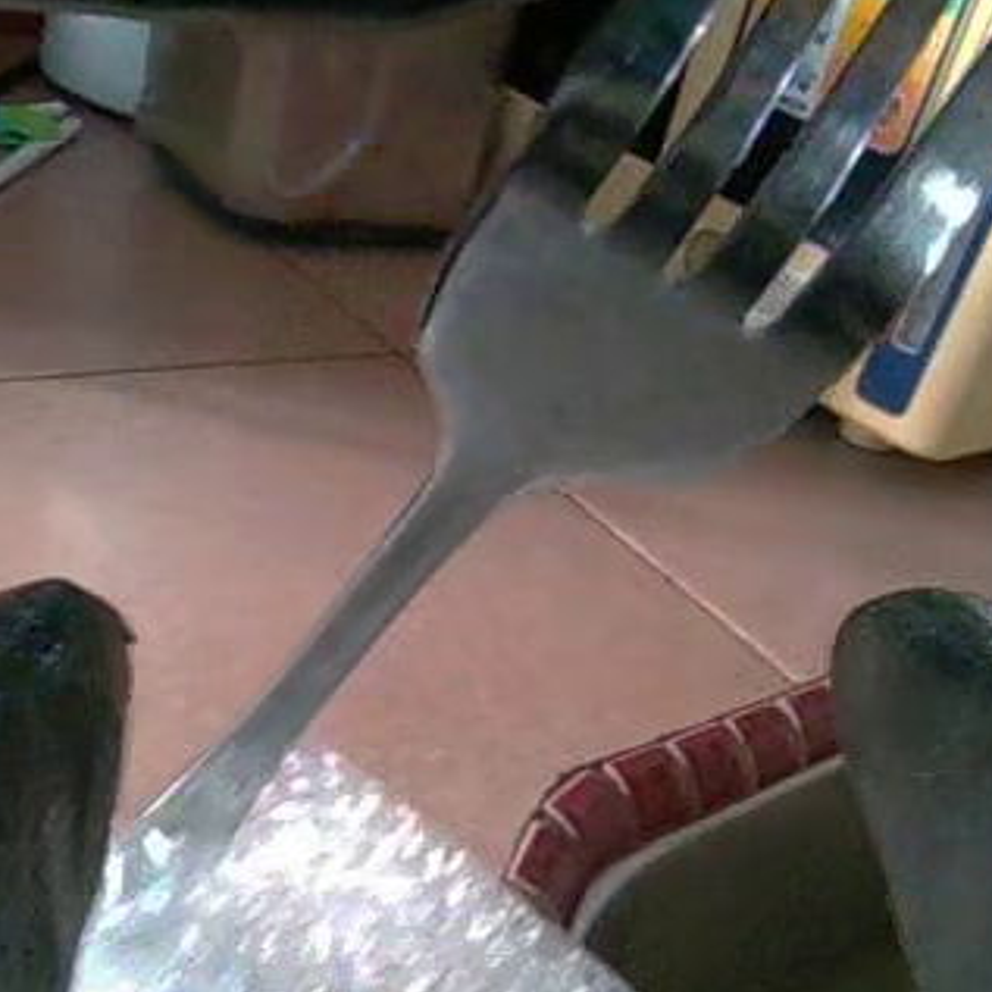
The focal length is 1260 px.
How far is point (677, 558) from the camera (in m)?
0.34
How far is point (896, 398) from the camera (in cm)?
37.8
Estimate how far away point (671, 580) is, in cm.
33.3
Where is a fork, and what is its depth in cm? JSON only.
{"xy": [583, 358], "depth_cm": 10.2}
